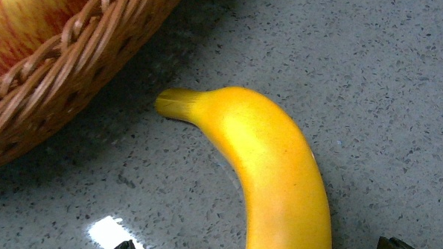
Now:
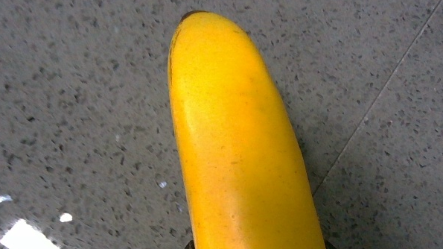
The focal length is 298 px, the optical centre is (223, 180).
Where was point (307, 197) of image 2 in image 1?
moved
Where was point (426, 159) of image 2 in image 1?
out of view
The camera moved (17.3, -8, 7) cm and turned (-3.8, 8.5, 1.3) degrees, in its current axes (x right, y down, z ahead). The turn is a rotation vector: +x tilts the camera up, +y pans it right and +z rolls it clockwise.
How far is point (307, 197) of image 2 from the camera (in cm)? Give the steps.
In image 1: it moved, so can't triangulate
Depth by eye ~ 8.0 cm
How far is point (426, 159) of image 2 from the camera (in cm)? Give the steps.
In image 1: out of view, so can't triangulate
Depth by eye ~ 12.6 cm
